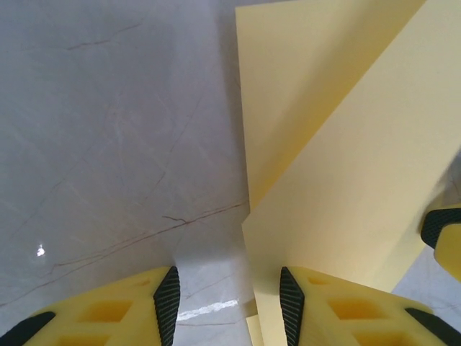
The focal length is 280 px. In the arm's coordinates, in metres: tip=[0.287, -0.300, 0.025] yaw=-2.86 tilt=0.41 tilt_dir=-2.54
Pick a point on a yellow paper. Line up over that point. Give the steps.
Yellow paper: at (306, 50)
Where the gripper would land: (221, 268)
Error right in the picture ≈ 0.027 m
Error up in the picture ≈ 0.070 m
Picture right, in the arm's axes = (cos(yaw), sin(yaw)) = (cos(-2.86), sin(-2.86)) = (-0.961, -0.278)
Picture up, in the arm's axes = (-sin(yaw), cos(yaw)) = (0.278, -0.961)
Move = error right · picture right + error up · picture up = 0.027 · (-0.961, -0.278) + 0.070 · (0.278, -0.961) = (-0.006, -0.075) m
New position = tip + move = (0.287, -0.300) + (-0.006, -0.075) = (0.281, -0.375) m
Length of the move = √((-0.006)² + (-0.075)²) = 0.075 m
Already lined up (within 0.02 m)? 0.075 ≥ 0.02, so no
